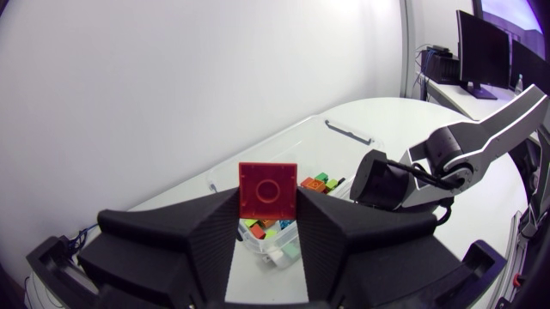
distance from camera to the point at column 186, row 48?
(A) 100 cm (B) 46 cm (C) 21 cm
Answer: B
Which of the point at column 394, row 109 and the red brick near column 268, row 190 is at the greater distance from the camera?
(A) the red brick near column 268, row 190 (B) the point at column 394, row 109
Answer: B
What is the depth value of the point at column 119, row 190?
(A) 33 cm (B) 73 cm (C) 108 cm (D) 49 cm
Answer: D
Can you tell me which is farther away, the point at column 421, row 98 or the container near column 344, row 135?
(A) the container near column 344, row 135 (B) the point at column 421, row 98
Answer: B
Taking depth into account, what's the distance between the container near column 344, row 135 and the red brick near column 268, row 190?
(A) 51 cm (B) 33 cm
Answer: B
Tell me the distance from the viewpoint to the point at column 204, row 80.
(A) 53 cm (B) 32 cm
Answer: A
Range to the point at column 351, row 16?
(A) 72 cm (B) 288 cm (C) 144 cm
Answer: A
